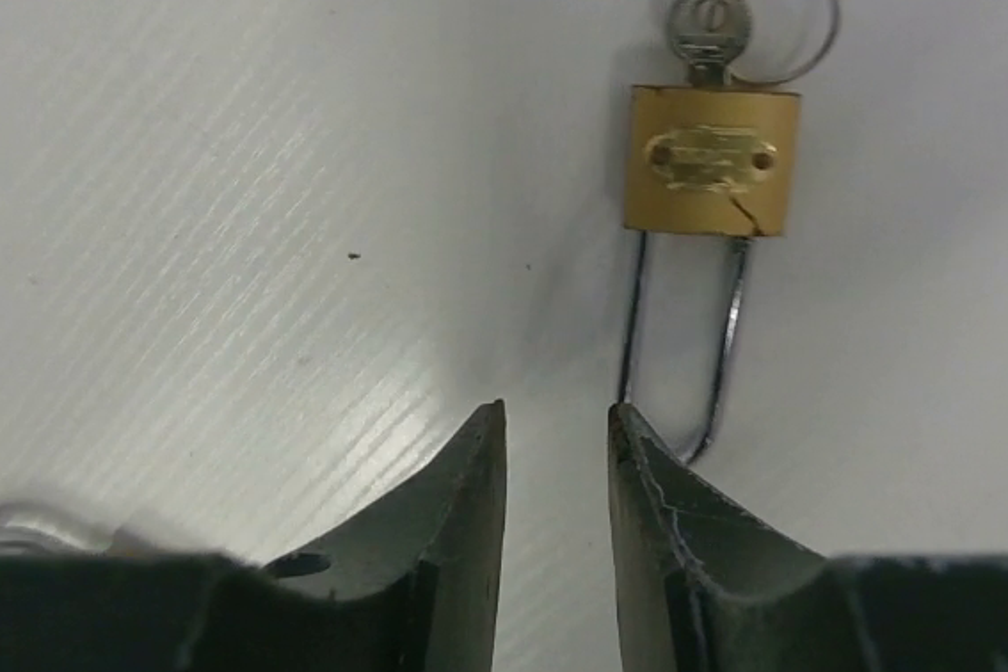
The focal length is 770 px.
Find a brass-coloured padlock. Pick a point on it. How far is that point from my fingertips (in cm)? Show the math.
Where the fingertips would meet: pixel (554, 418), depth ≈ 15.0 cm
Brass-coloured padlock: pixel (710, 134), depth ≈ 13.5 cm
Forward = object depth − fingertip depth = 13.5 − 15.0 = -1.5 cm
Right of the fingertips ≈ 2.8 cm
Down from the fingertips ≈ -5.2 cm
Total distance = √(forward² + right² + down²) = √((-1.5)² + 2.8² + (-5.2)²) = 6.1 cm
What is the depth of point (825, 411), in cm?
16.7
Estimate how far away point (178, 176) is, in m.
0.15
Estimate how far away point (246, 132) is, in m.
0.14
